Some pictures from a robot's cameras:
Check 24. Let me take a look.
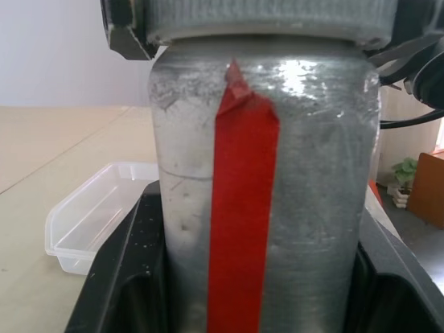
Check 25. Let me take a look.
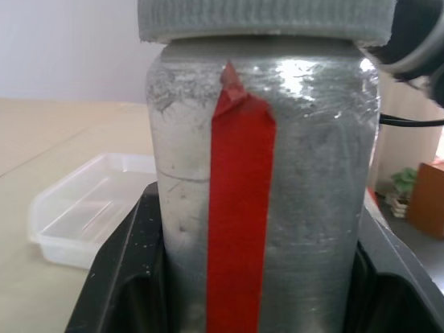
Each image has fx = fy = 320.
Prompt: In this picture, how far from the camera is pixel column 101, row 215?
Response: Roughly 10.6 inches

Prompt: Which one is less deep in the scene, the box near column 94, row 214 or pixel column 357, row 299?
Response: Pixel column 357, row 299

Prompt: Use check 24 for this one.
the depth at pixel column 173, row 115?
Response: Roughly 2.4 inches

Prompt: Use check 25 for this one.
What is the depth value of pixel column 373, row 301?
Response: Roughly 2.4 inches

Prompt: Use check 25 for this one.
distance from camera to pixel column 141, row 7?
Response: Roughly 2.4 inches

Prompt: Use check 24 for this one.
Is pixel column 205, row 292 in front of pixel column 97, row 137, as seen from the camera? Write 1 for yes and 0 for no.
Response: 1

